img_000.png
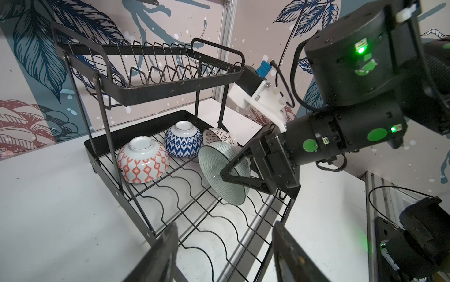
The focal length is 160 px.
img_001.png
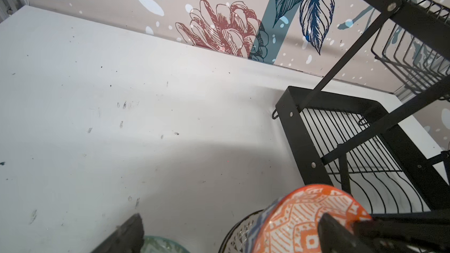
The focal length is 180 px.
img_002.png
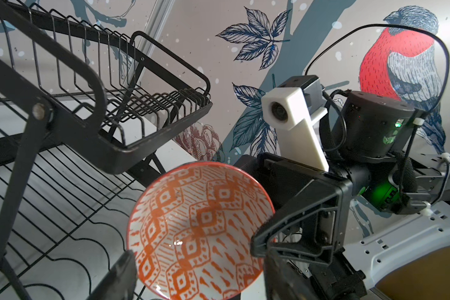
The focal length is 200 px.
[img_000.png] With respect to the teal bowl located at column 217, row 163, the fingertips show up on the right side of the frame.
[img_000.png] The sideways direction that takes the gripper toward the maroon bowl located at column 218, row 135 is left.
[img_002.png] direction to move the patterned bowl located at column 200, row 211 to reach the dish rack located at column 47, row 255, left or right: left
